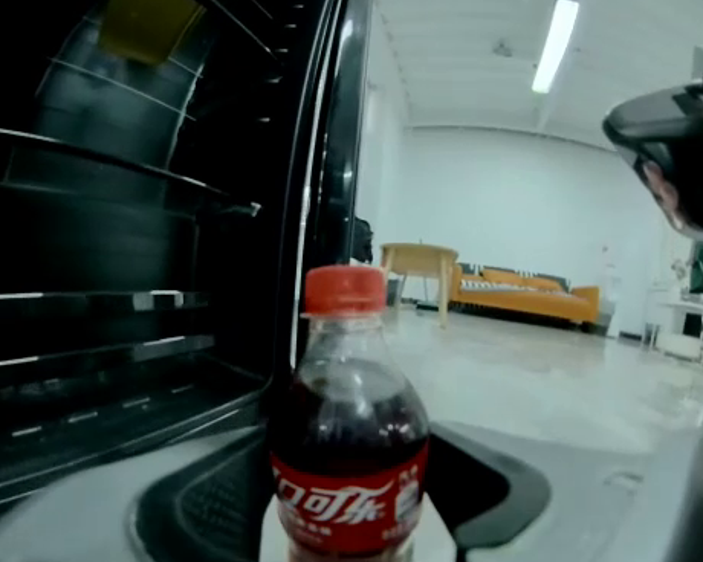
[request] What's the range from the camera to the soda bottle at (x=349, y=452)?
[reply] 7.6 cm
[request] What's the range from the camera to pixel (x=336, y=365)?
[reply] 9.2 cm
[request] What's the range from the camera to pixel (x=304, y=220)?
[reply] 24.8 cm
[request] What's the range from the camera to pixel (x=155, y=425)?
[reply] 11.7 cm
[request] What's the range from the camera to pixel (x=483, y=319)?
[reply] 208.1 cm
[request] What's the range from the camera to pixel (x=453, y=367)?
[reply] 55.9 cm
